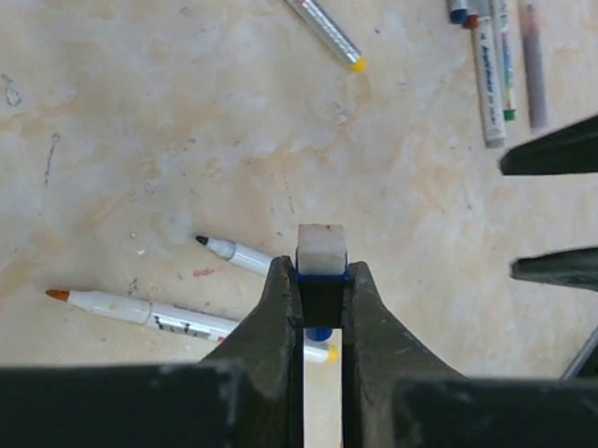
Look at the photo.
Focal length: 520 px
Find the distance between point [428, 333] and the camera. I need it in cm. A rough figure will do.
Roughly 32 centimetres from the viewpoint.
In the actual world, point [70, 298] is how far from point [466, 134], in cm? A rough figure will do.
Best guess: 27 centimetres.
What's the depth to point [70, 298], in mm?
About 184 millimetres from the camera.
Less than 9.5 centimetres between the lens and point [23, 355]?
No.
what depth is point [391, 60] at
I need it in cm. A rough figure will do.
I'd say 30 centimetres.
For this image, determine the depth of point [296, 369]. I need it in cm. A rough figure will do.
The camera is 8 centimetres from point [296, 369].
